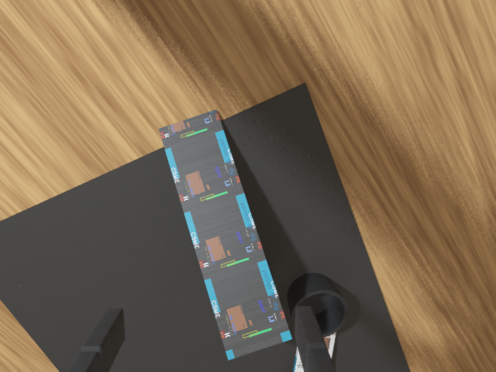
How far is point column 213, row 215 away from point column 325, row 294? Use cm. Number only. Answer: 16.8
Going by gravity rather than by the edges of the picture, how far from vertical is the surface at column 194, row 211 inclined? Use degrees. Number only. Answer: 62
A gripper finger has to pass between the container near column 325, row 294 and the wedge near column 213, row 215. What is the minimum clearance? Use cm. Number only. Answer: 2.2
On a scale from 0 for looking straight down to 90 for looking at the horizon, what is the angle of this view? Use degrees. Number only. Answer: 20
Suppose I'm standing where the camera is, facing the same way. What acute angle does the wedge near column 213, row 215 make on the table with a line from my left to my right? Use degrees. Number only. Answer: 73
